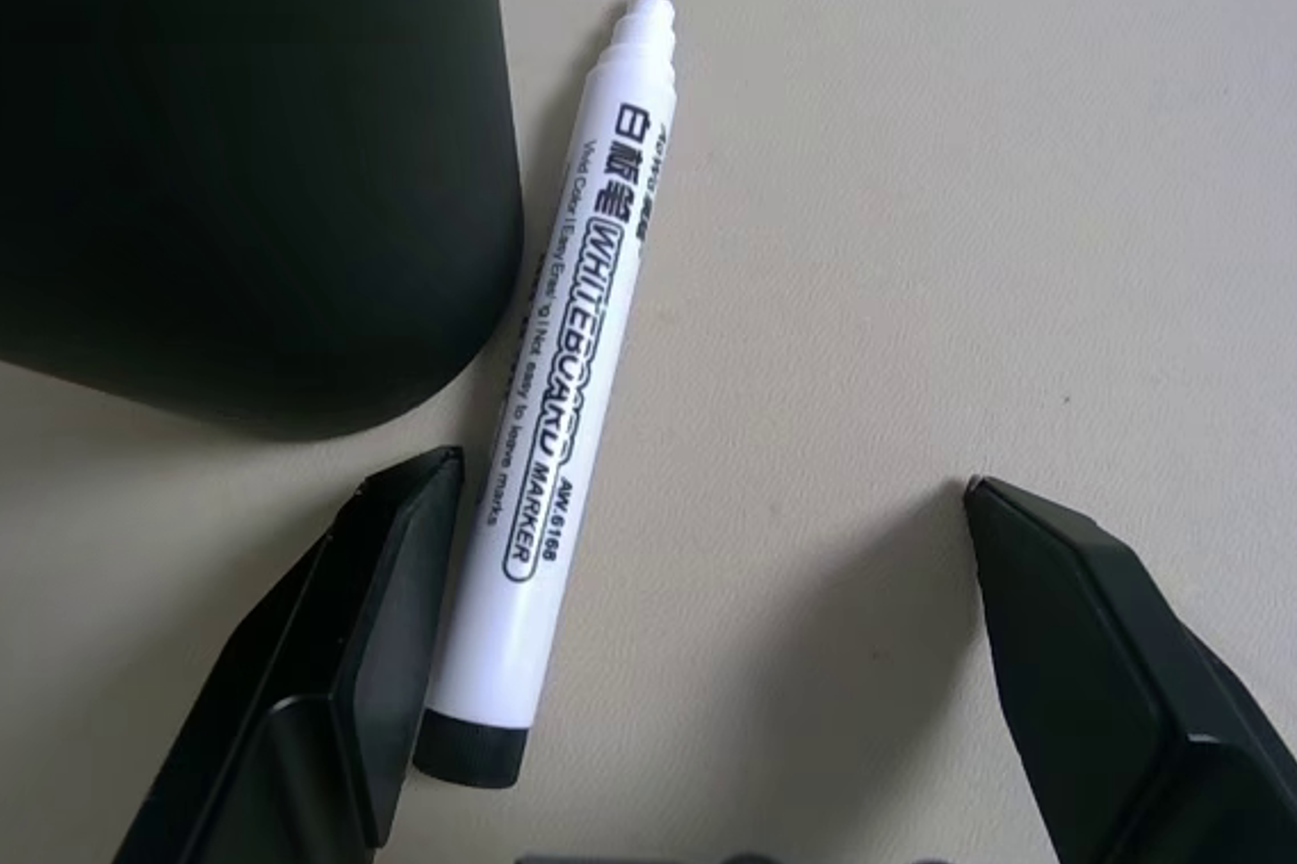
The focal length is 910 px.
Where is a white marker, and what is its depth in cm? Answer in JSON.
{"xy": [548, 386], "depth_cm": 12.7}
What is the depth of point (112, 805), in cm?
12.4
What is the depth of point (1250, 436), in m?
0.133
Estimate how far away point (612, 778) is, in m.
0.124
